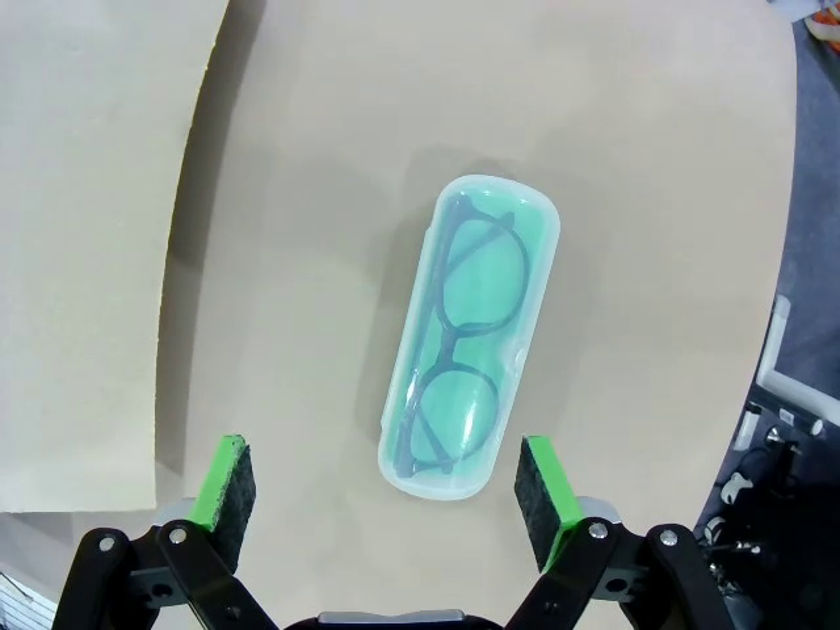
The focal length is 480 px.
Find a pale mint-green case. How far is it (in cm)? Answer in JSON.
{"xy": [494, 230], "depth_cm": 21.9}
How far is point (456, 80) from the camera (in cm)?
22.1
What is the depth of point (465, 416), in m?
0.234
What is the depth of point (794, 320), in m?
1.100
